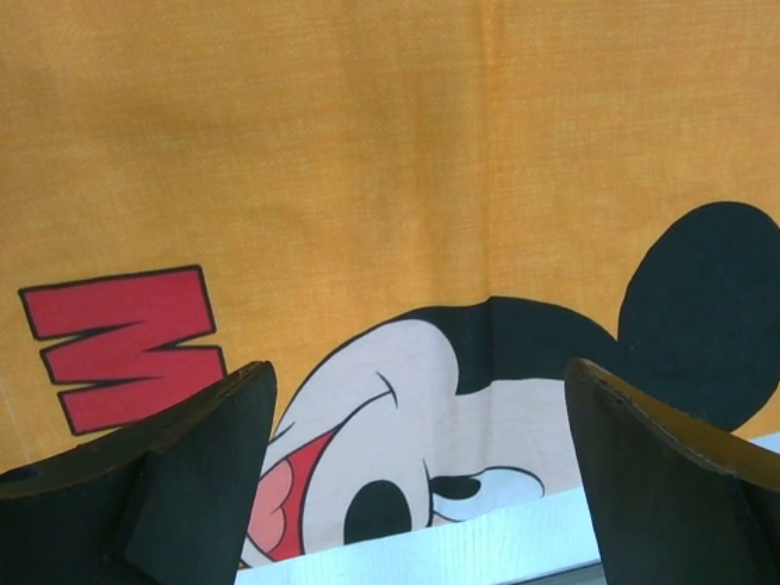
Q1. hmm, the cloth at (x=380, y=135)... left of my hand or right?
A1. left

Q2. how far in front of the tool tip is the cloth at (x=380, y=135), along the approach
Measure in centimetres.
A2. 13.6 cm

